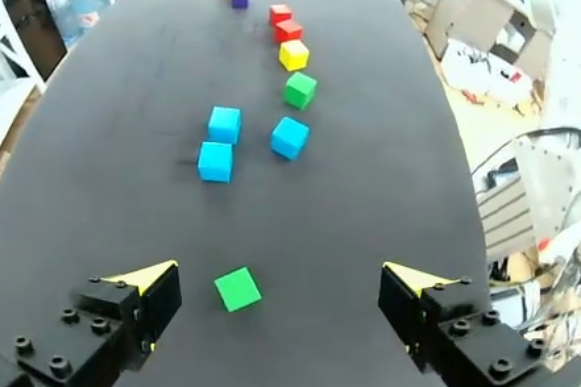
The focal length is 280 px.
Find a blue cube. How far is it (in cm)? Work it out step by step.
Position in the image: (290, 133)
Edges: (280, 154), (297, 121)
Size in pixels = sqrt((297 - 280)^2 + (154 - 121)^2) = 37 px
Actual size: about 4.1 cm
Distance = focal length * actual size / size in pixels = 280 * 4.1 / 37 = 31.0 cm
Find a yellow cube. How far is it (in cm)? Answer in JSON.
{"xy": [294, 54], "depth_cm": 36.5}
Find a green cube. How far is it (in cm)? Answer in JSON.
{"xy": [237, 290], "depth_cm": 21.5}
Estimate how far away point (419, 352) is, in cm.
6.3
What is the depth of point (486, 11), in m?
1.265
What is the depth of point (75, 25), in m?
1.460
